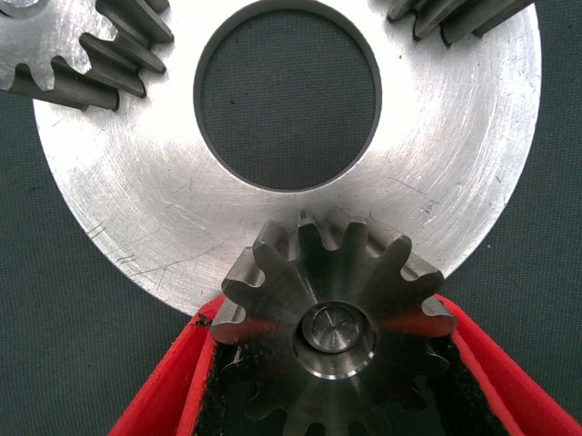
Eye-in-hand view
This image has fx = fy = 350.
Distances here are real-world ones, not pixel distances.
<question>how far pixel 392,137 from pixel 539,86</question>
<answer>About 4.3 centimetres.</answer>
<question>How far away from the viewer does pixel 134,385 sit?</question>
<answer>About 11.2 centimetres.</answer>
<question>Is the gap between the camera and pixel 405,272 smaller than 3 centimetres?</question>
<answer>No.</answer>
<question>Checking: how far is pixel 558,250 from pixel 134,385?</question>
<answer>About 14.3 centimetres.</answer>
<question>What depth would a depth sensor at the camera report for pixel 539,86?</question>
<answer>About 9.5 centimetres.</answer>
